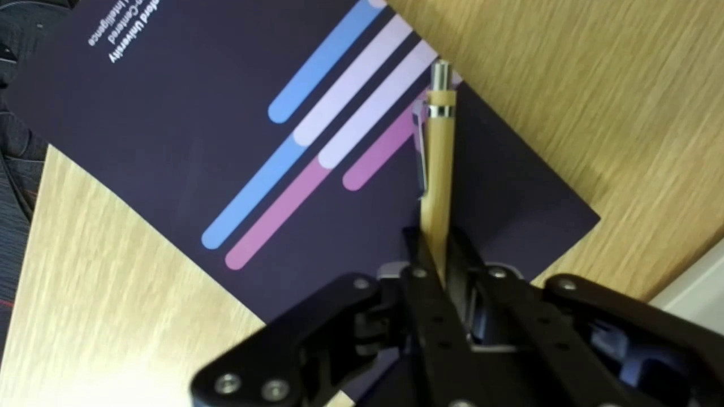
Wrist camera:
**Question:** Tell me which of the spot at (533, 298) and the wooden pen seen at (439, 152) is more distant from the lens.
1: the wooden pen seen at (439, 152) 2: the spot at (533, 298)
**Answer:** 1

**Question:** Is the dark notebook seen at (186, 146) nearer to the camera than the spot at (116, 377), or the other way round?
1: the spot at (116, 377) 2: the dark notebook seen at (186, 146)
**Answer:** 2

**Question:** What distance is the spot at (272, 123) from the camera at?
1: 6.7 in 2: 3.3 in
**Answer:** 1

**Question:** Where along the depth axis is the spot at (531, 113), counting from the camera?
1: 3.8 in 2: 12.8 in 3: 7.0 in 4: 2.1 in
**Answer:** 3

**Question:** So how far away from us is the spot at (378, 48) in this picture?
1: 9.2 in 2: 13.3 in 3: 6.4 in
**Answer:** 3

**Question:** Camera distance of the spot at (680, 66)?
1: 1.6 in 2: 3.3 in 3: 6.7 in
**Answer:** 3

